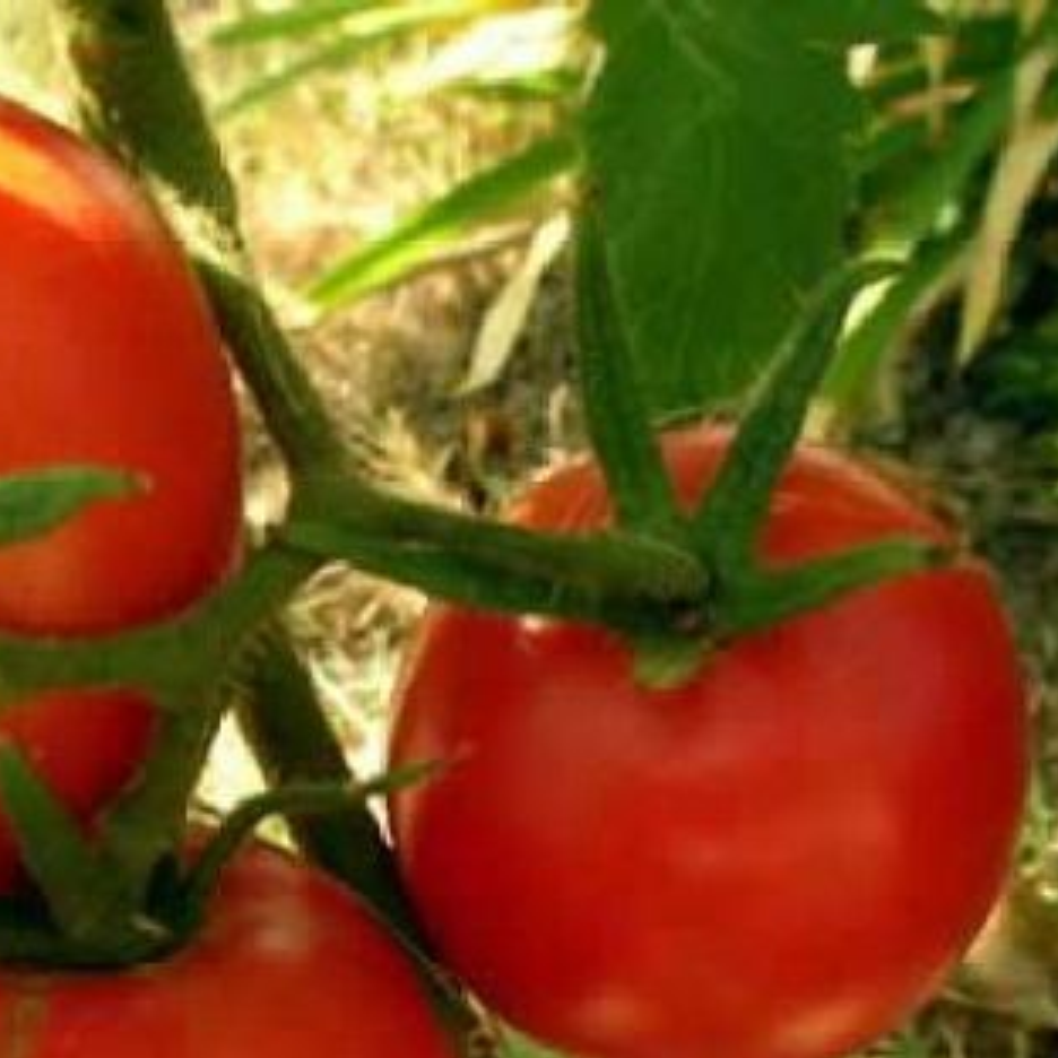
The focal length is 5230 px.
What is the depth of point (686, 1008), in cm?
48.6
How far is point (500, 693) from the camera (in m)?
0.48
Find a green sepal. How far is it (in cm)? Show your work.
Pixel: (618, 395)
Endpoints: (581, 205), (649, 534)
Apparent size = sqrt((649 - 581)^2 + (534 - 205)^2) = 336 px
Physical size: about 3.0 cm
Depth = focal length * physical size / apparent size = 5230 * 3.0 / 336 = 46.7 cm
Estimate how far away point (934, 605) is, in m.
0.49
